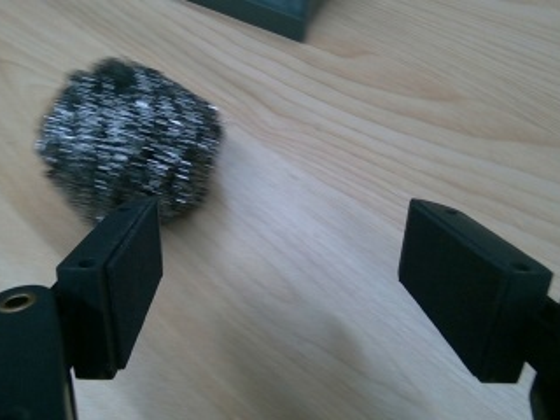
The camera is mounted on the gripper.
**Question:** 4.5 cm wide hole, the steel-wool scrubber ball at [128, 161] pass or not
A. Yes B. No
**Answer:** B. No

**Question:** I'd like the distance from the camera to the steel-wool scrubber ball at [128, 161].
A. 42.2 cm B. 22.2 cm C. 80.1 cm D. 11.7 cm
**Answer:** D. 11.7 cm

